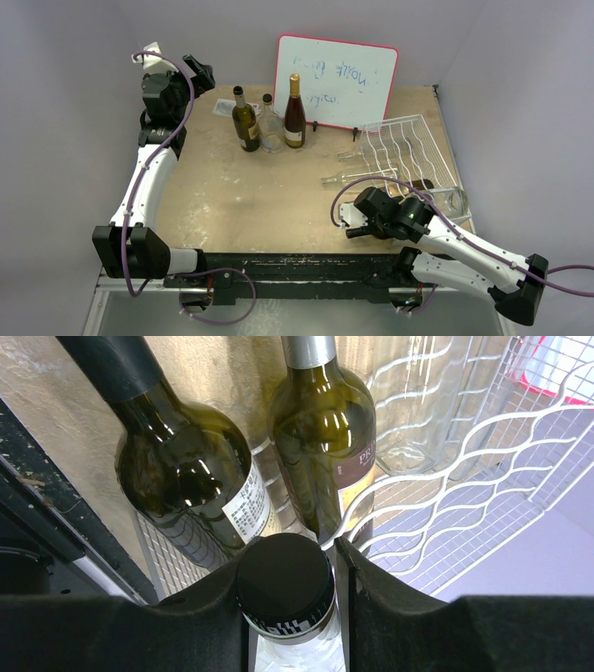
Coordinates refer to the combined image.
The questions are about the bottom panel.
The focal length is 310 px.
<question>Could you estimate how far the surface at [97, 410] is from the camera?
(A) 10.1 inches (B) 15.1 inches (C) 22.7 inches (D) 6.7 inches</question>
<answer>(D) 6.7 inches</answer>
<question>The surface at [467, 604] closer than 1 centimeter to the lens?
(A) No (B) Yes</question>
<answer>(A) No</answer>
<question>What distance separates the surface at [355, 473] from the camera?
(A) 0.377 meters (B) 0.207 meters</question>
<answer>(B) 0.207 meters</answer>
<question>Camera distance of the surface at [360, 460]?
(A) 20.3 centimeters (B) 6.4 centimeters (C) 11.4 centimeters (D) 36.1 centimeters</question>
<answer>(A) 20.3 centimeters</answer>
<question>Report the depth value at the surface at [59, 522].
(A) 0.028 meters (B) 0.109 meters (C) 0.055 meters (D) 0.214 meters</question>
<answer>(D) 0.214 meters</answer>
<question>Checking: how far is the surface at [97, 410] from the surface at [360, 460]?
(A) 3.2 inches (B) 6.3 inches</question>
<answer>(B) 6.3 inches</answer>
